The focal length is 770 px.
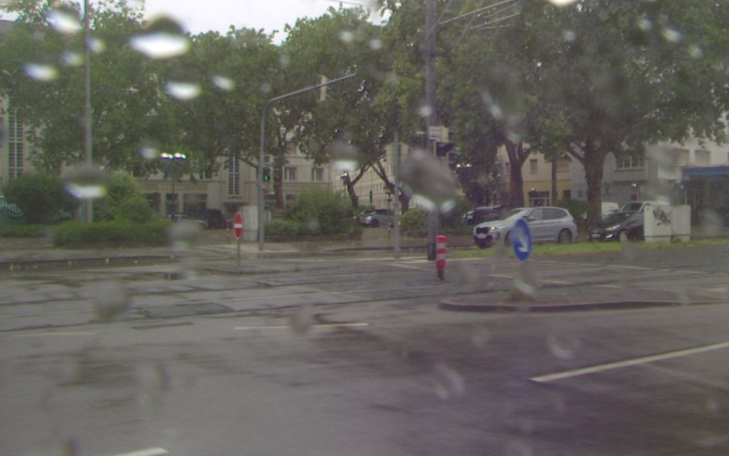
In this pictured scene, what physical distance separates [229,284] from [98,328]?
16.8ft

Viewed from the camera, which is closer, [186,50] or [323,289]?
[323,289]

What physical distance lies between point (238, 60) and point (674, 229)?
43.7 m

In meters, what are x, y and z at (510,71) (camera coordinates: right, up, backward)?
(8.38, 8.65, -43.57)

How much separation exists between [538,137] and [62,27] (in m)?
39.5

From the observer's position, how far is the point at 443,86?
4546 cm

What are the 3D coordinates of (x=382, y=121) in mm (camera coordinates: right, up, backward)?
(1663, 8715, -66001)

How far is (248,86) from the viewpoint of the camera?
64.2m

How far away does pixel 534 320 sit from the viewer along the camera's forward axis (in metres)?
9.56

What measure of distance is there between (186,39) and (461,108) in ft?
89.1

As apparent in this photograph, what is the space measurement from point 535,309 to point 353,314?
238cm

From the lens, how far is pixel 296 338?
8.58 meters

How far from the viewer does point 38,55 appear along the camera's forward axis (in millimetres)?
57220

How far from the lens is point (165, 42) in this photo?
62113 mm

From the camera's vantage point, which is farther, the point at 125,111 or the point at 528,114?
the point at 125,111

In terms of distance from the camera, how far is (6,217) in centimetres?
4938

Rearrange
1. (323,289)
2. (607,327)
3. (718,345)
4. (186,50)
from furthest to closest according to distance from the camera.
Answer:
(186,50) > (323,289) > (607,327) > (718,345)

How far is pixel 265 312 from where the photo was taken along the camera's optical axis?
10645 millimetres

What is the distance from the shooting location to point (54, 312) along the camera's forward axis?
11.0 meters

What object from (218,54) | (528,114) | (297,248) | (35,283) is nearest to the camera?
(35,283)

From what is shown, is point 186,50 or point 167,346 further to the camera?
point 186,50

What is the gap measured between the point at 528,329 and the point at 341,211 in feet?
94.8

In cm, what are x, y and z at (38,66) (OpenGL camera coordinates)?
(-2263, 1098, -5730)
